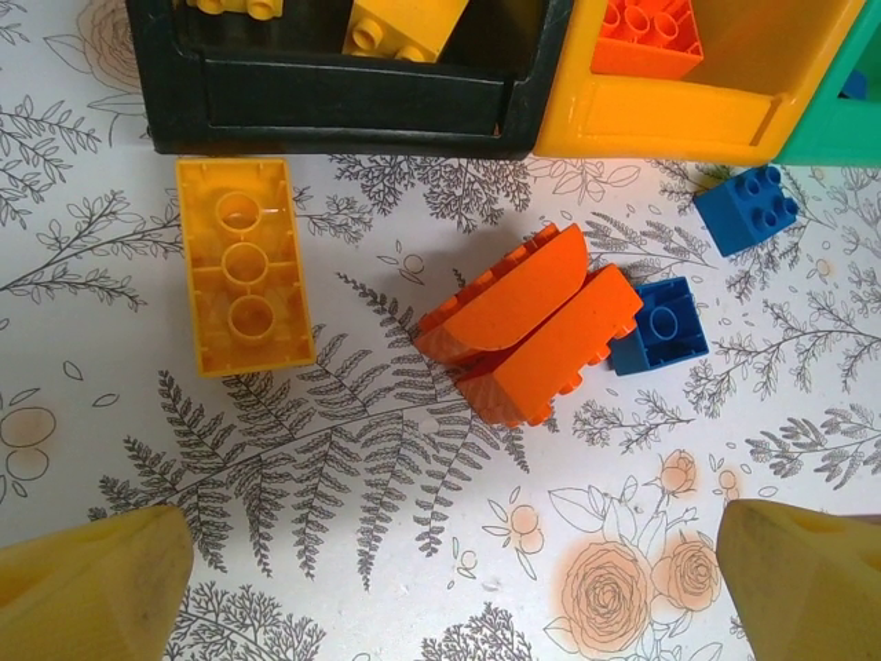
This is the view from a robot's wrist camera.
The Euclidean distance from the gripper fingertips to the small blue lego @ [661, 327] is 145 mm.
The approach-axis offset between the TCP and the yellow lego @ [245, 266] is 81 mm.
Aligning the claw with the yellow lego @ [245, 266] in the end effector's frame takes 61 mm left and 20 mm up.
